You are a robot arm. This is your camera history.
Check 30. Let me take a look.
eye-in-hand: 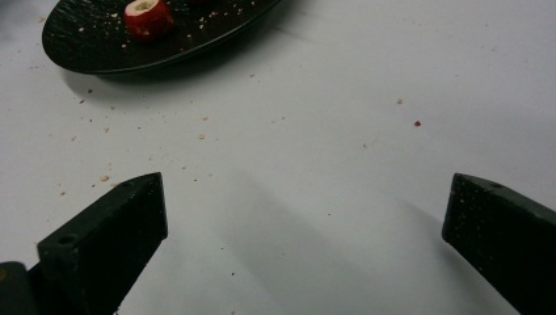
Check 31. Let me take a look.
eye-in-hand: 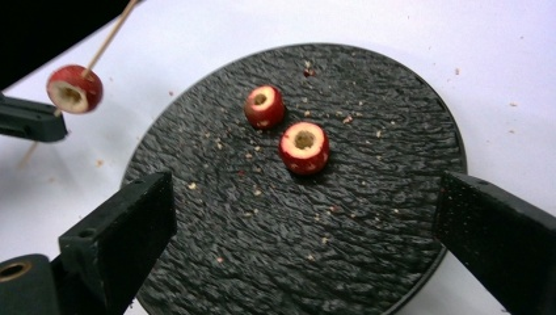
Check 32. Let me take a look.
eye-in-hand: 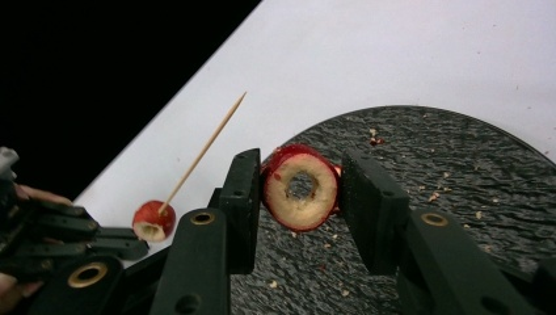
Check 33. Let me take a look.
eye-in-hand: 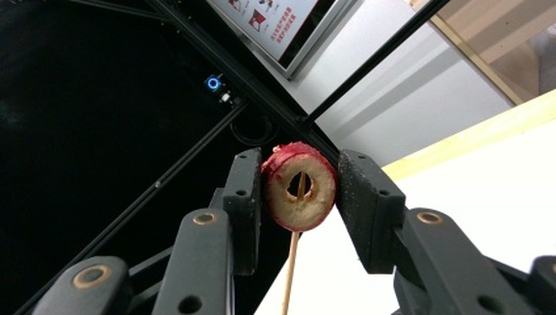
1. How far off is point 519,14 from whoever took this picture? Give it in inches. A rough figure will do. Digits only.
43
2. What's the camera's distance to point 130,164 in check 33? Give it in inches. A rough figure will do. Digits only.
50
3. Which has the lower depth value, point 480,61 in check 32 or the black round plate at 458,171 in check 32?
black round plate at 458,171 in check 32
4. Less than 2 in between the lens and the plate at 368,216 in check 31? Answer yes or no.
no
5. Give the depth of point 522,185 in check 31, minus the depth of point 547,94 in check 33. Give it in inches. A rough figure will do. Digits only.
-7
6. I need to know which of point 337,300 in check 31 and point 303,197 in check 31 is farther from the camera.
point 303,197 in check 31
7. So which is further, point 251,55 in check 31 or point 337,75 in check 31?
point 251,55 in check 31
